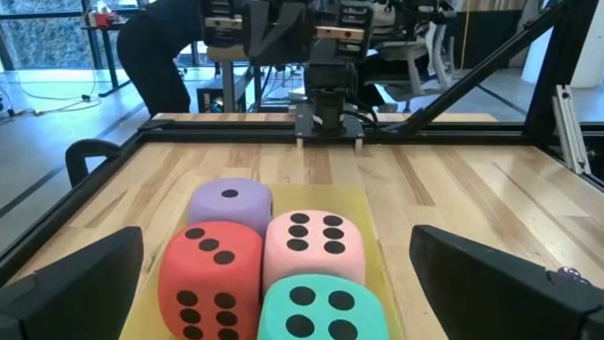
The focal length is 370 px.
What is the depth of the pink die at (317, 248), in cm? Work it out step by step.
Actual size ≈ 8.0 cm
Endpoints: (264, 253), (362, 244)
Size in the image = √((362 - 264)² + (253 - 244)²) = 98 px
Distance = focal length · actual size / size in the image = 370 · 8.0 / 98 = 30.2 cm
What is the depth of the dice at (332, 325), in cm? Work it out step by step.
Actual size ≈ 7.7 cm
Endpoints: (260, 325), (386, 325)
Size in the image = 386 - 260 = 126 px
Distance = focal length · actual size / size in the image = 370 · 7.7 / 126 = 22.6 cm
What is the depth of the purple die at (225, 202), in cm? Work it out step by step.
Actual size ≈ 7.9 cm
Endpoints: (193, 197), (271, 211)
Size in the image = √((271 - 193)² + (211 - 197)²) = 79 px
Distance = focal length · actual size / size in the image = 370 · 7.9 / 79 = 37.0 cm
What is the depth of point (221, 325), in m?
0.286
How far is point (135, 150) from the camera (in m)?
0.703
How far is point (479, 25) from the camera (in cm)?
383.0
